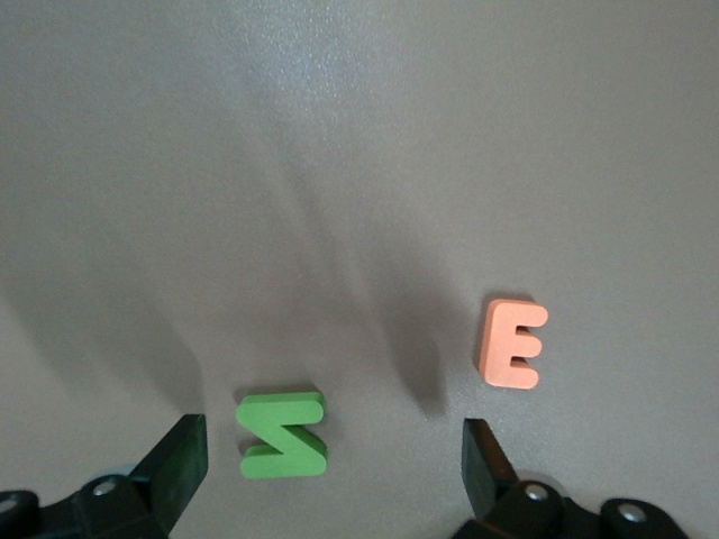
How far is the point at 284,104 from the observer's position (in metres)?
0.153

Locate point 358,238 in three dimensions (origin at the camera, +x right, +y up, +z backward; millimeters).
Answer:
(-1, 13, -159)

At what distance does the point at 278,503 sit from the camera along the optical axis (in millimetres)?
172

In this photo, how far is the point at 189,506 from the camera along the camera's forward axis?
0.171 metres

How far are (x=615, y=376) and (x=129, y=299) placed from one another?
0.615 feet

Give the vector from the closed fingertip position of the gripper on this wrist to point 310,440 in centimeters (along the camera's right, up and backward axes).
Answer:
(-1.0, -0.1, -0.1)

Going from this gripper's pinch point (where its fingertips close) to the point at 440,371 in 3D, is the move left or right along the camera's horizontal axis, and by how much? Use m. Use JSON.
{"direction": "right", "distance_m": 0.040}

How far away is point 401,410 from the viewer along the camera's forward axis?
16.8 centimetres

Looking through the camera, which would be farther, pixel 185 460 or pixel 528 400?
pixel 528 400

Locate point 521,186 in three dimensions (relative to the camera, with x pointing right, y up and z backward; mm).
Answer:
(58, 32, -159)

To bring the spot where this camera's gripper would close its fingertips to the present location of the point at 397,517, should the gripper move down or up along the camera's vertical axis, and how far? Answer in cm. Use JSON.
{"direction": "down", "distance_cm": 3.5}

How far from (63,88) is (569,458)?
9.19 inches

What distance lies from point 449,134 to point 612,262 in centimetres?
7.8

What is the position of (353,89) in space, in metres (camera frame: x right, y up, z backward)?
(-0.003, 0.065, -0.153)

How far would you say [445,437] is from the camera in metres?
0.170

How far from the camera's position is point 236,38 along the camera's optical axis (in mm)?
150

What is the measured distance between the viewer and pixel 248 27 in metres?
0.149

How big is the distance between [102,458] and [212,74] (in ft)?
0.493

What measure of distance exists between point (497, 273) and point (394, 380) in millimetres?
56

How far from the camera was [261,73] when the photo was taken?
5.96 inches

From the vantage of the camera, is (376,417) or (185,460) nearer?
(185,460)

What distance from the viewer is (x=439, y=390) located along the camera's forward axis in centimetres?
16.7

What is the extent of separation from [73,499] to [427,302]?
0.389ft

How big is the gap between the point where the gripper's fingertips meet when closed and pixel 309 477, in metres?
0.022
